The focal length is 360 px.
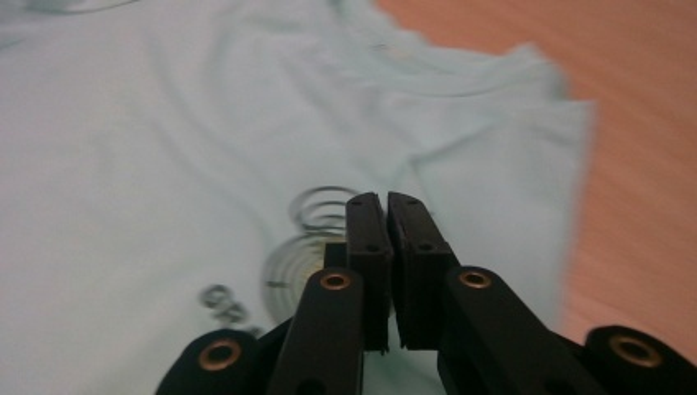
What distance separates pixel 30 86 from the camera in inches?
6.68

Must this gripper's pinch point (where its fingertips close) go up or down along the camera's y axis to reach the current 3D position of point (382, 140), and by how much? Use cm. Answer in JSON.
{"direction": "up", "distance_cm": 3.2}

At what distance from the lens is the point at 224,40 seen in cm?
18.9

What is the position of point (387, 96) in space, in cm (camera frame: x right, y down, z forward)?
(1.9, -4.9, 17.3)

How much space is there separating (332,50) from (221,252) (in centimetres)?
12.0

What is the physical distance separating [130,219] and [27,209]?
0.135 ft

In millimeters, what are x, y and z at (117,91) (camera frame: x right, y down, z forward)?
(-110, -51, 170)

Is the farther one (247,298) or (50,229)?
(50,229)

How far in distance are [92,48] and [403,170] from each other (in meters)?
0.173

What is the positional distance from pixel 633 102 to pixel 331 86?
0.152 m

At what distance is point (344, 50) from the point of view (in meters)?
0.189

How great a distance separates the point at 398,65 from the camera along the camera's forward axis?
185 millimetres

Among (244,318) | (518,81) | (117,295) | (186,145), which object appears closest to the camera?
(244,318)

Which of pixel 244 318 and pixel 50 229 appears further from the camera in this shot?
pixel 50 229

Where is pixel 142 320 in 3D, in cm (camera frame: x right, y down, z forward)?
(-6.9, 4.1, 11.9)

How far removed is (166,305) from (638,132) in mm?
217

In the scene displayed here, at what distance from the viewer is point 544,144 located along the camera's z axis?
0.534 ft

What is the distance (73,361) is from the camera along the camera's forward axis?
0.113 m

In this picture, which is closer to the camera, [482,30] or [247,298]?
[247,298]

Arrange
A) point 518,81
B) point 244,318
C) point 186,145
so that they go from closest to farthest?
point 244,318 → point 186,145 → point 518,81

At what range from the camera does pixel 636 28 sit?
20.9cm

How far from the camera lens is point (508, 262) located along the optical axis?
119mm

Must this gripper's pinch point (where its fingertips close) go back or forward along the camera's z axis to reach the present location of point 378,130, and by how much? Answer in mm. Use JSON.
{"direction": "forward", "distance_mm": 50}

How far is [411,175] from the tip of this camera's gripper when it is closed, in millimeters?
38

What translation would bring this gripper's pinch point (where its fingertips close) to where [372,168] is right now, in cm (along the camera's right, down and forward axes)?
(0.1, -1.8, 3.3)

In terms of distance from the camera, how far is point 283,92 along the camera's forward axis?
6.78 inches

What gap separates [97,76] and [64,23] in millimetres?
50
